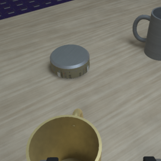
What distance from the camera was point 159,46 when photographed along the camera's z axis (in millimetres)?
466

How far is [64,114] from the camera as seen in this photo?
1.275ft

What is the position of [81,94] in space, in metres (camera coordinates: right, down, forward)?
(0.002, 0.028, 0.422)

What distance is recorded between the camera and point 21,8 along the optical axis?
259.9 cm

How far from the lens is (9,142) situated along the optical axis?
352 mm

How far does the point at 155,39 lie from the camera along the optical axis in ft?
1.512

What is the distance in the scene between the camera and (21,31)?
1.998 feet

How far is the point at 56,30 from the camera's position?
604mm

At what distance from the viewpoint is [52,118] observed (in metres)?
0.251

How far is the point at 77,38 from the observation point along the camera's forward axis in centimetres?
56.9
